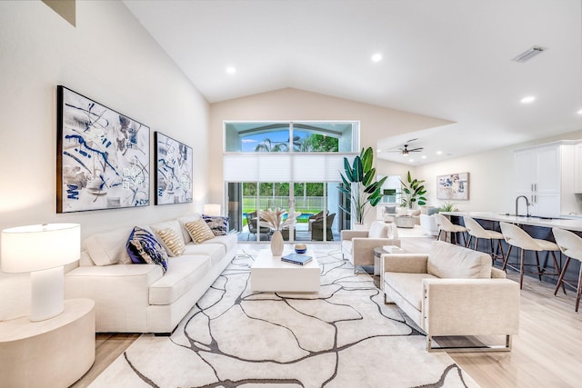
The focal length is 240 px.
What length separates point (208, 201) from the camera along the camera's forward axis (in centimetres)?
586

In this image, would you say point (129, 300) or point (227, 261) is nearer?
point (129, 300)

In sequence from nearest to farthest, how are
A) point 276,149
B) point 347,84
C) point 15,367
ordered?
1. point 15,367
2. point 347,84
3. point 276,149

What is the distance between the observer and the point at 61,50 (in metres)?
2.15

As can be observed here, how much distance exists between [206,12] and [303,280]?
3.66 m

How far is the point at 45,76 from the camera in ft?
6.61

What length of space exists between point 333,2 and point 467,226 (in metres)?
4.10

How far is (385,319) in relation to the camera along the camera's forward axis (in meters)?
2.46

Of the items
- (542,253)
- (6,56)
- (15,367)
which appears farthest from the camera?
(542,253)

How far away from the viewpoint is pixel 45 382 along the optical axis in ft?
4.79

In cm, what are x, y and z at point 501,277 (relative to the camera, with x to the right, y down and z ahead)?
(181, 72, 209)

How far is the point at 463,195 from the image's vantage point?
26.8 feet

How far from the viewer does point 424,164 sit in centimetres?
1055

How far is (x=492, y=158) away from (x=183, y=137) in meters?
8.35

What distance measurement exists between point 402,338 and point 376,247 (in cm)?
175

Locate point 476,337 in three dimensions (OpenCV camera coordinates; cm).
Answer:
(166, 128, 217)

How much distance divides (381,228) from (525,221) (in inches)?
79.4

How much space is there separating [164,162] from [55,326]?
2.66 m

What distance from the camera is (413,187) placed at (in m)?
10.4

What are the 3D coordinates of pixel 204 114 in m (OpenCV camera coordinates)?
(-1.96, -1.78, 5.46)

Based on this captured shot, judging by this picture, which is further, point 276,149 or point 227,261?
point 276,149

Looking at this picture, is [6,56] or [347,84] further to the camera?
[347,84]

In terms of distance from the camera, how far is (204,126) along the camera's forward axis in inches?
216
